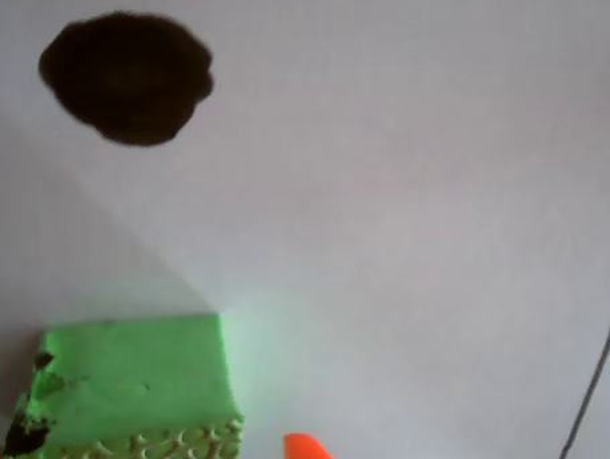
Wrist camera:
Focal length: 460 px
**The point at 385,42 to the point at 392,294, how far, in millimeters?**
About 50mm.

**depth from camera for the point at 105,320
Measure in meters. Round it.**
About 0.09m.

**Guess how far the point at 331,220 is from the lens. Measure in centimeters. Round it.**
About 9cm.

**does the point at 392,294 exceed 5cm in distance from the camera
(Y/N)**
Y.

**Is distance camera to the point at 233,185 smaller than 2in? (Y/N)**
N.

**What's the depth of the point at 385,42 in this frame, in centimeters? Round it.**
About 8cm.

